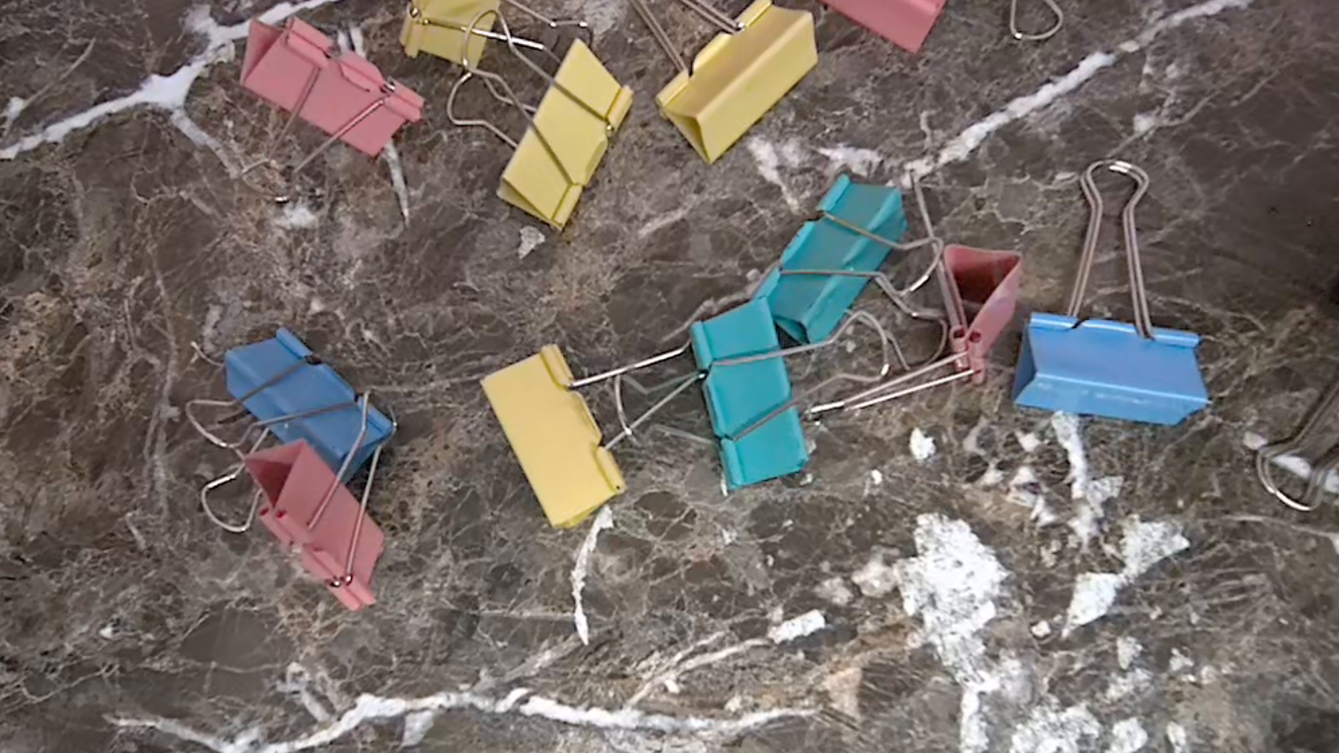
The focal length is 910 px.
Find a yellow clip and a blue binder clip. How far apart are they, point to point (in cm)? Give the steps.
Yellow clip: pixel (551, 430), depth ≈ 28.3 cm
Blue binder clip: pixel (1099, 369), depth ≈ 27.5 cm
Offset in the image plane ≈ 16.8 cm
Depth offset = 28.3 − 27.5 = 0.8 cm
Total distance = √(offset in the image plane² + depth offset²) = √(16.8² + 0.8²) = 16.8 cm
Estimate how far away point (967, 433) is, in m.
0.293
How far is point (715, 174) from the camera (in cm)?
30.9
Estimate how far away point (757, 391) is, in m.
0.286
